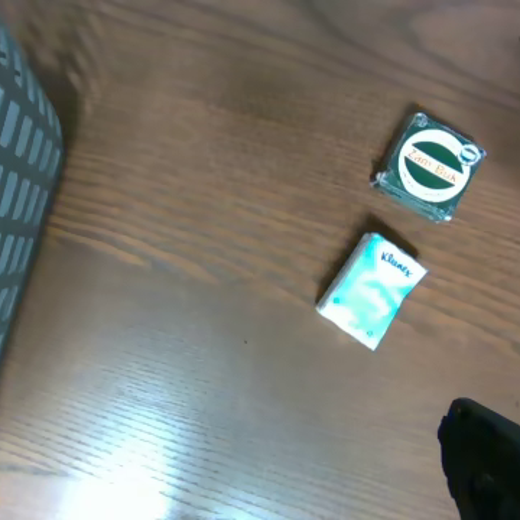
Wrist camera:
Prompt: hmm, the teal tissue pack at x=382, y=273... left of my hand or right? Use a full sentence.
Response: Relative to my fingers, the teal tissue pack at x=382, y=273 is on my right.

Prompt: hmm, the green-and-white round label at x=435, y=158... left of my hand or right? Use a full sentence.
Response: Relative to my fingers, the green-and-white round label at x=435, y=158 is on my right.

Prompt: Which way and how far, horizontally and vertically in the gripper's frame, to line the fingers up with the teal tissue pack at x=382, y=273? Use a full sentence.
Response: To center the teal tissue pack at x=382, y=273 on the tool axis, the gripper moves 12.7 cm right and 8.9 cm down.

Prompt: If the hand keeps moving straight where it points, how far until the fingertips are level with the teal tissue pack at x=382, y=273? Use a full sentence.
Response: In the gripper's forward direction, the gap from the tips to the teal tissue pack at x=382, y=273 measures 23.8 cm.

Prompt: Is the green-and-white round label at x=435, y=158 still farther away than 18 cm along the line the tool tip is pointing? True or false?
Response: true

